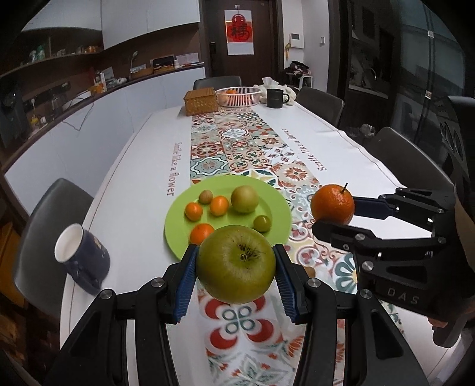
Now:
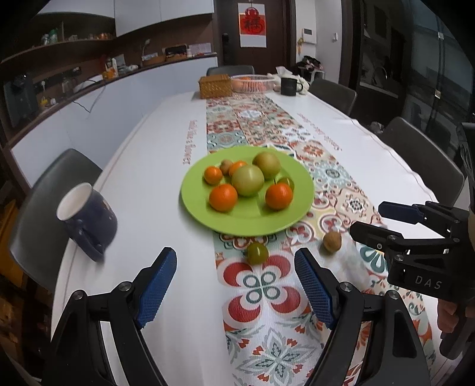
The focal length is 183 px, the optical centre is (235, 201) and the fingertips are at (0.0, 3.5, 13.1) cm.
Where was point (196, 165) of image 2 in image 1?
[178, 199]
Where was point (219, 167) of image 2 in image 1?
[200, 201]
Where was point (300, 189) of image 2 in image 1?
[278, 221]
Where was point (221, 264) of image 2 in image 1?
[202, 299]
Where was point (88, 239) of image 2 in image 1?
[84, 277]
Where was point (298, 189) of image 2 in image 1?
[276, 221]
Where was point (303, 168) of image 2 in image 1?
[283, 198]
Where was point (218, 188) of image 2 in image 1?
[197, 229]
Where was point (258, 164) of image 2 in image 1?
[236, 199]
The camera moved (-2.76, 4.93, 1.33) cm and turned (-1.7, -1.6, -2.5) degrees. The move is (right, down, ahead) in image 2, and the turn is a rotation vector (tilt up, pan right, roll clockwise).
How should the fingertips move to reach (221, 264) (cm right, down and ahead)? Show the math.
Same point in image 1: (202, 299)
Lens distortion: too large to triangulate
Depth ≈ 22.0 cm
Right of the camera ≈ -1.8 cm
Down from the camera ≈ 7.8 cm
Offset = (right, down, depth) - fingertips = (-1.8, 7.8, 22.0) - (0.0, 3.5, 13.1) = (-1.8, 4.3, 8.9) cm
Is that point where the fingertips would close? no
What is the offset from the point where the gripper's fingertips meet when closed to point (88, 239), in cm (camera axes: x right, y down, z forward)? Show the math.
Same point in image 1: (84, 277)
Lens distortion: too large to triangulate
Depth ≈ 18.6 cm
Right of the camera ≈ -20.2 cm
Down from the camera ≈ 5.1 cm
Offset = (right, down, depth) - fingertips = (-20.2, 5.1, 18.6) - (0.0, 3.5, 13.1) = (-20.2, 1.6, 5.5) cm
Is that point where the fingertips would close? no
